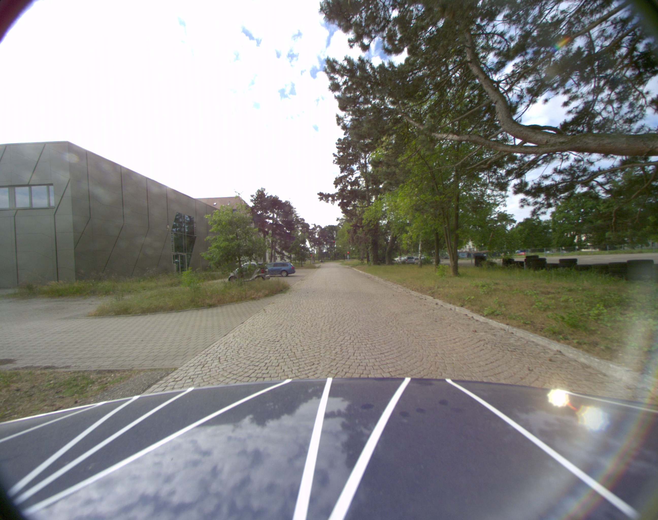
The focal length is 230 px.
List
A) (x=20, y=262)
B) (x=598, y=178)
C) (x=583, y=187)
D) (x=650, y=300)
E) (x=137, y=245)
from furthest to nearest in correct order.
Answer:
(x=137, y=245) → (x=20, y=262) → (x=583, y=187) → (x=598, y=178) → (x=650, y=300)

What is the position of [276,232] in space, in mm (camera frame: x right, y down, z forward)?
(-12451, -6991, 53207)

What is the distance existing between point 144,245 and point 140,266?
209cm

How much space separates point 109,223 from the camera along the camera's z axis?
18.5m

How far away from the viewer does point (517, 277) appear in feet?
37.4

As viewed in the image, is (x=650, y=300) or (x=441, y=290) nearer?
(x=650, y=300)

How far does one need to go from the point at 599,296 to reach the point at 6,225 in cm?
3121

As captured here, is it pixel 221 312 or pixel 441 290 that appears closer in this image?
pixel 221 312

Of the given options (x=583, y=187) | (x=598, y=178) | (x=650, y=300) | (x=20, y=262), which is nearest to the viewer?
(x=650, y=300)

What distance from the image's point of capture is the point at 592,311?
5210mm

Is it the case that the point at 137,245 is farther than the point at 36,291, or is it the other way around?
the point at 137,245

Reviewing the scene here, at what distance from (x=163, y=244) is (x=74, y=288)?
488 inches

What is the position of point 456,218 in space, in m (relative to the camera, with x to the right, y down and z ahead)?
(6.71, -2.32, 12.33)

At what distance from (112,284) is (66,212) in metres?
7.14

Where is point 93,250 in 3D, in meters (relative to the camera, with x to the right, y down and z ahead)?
(-17.54, -0.88, 17.09)

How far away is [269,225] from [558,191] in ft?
179

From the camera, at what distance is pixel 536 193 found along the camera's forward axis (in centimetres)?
965

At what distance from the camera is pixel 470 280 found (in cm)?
1105

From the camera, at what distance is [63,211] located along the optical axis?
52.2 feet

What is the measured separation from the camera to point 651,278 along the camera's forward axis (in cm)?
853

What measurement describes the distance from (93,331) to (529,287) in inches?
540

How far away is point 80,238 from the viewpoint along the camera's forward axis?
642 inches

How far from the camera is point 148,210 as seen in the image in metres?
22.5
